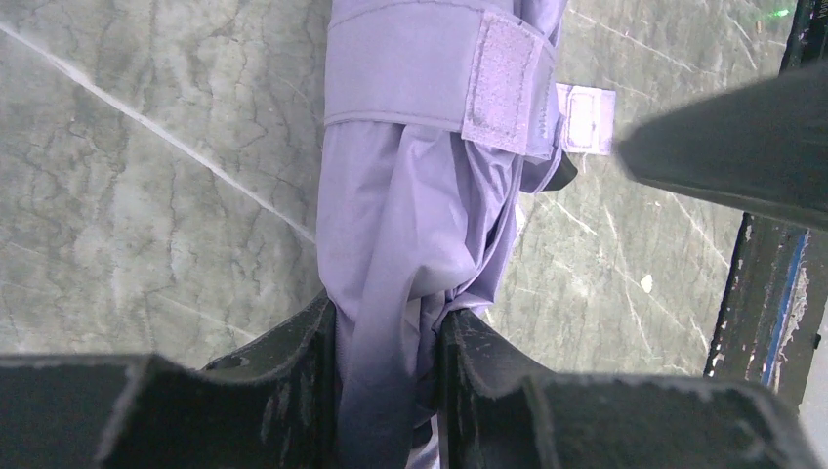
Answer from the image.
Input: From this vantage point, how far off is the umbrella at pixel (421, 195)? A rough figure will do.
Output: about 93 millimeters
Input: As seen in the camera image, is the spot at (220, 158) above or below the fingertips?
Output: above
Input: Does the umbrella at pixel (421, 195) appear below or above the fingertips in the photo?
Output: above
